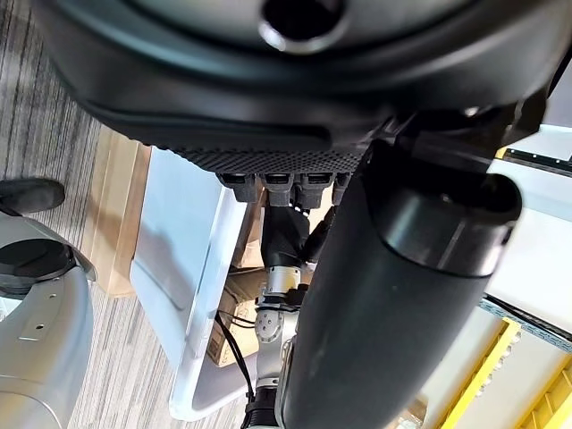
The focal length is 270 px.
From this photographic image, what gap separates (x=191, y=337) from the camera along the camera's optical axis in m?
0.341

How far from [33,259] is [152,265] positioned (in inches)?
7.01

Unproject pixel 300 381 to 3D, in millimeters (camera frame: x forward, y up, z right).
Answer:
(86, -49, 1)

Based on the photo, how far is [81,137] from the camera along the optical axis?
56.2 centimetres

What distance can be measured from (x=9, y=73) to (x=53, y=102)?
7.2cm

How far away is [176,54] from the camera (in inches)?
1.52

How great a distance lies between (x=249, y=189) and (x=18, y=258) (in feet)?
1.222

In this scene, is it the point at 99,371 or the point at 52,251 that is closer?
the point at 52,251

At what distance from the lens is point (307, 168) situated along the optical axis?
0.295 ft

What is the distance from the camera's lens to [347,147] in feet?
0.205

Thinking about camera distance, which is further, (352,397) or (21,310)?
(21,310)

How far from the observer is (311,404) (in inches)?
3.42

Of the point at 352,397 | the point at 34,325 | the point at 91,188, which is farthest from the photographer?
the point at 91,188

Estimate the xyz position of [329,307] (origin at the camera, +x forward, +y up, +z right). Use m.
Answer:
(0.069, -0.021, 0.008)

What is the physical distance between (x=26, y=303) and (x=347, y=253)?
0.389m

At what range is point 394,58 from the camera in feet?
0.124

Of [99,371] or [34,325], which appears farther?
[99,371]

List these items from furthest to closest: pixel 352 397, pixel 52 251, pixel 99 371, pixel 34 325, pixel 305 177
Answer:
pixel 99 371 > pixel 52 251 > pixel 34 325 > pixel 305 177 > pixel 352 397

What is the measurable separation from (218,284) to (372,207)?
0.993ft

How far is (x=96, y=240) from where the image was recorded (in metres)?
0.571

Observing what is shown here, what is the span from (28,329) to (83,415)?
2.629 feet

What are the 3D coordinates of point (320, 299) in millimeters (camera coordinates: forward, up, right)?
(72, -19, 6)

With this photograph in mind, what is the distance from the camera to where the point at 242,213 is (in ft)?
0.992
